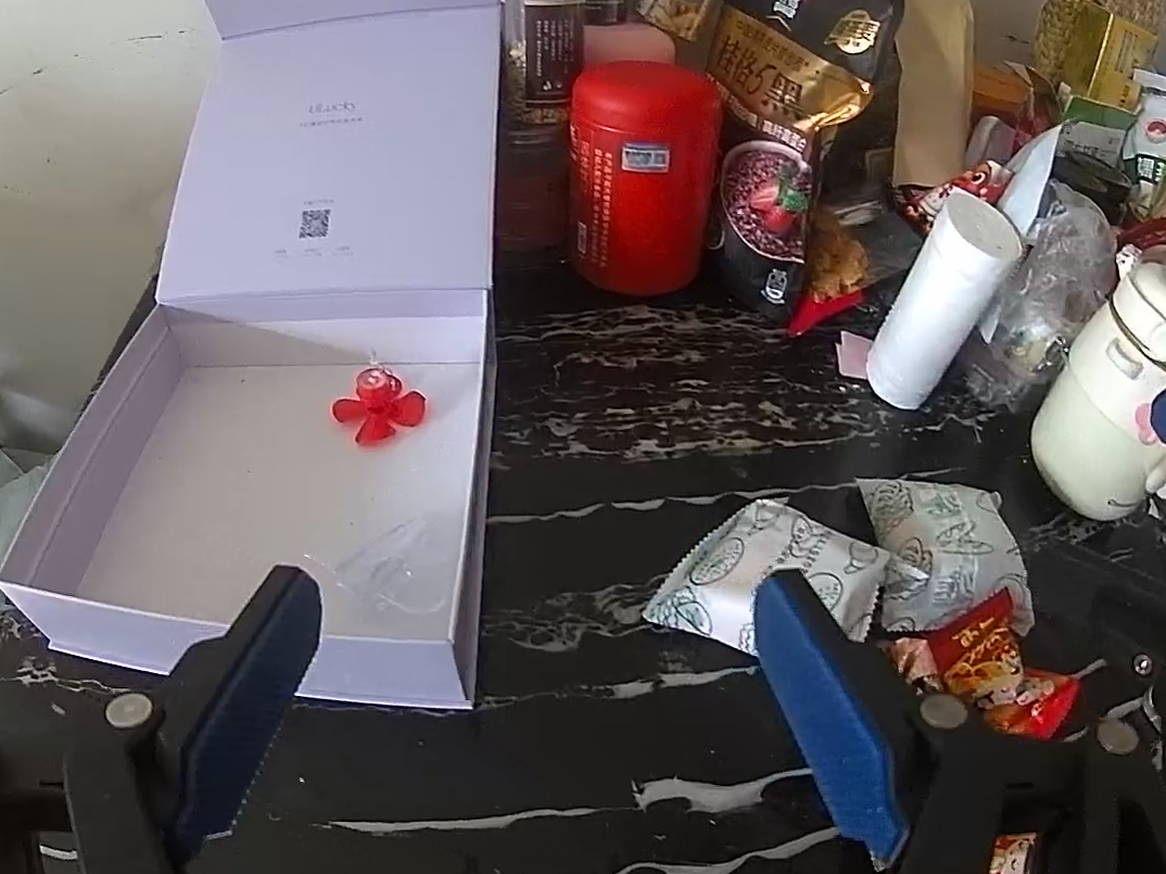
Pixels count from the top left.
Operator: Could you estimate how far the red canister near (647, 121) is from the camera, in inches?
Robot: 15.4 inches
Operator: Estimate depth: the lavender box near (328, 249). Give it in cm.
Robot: 39.1 centimeters
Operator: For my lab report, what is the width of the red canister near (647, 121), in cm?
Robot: 9.7 centimeters
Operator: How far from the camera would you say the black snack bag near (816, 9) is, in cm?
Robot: 35.7 centimeters
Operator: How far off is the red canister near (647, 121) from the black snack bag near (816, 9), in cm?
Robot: 14.3 centimeters
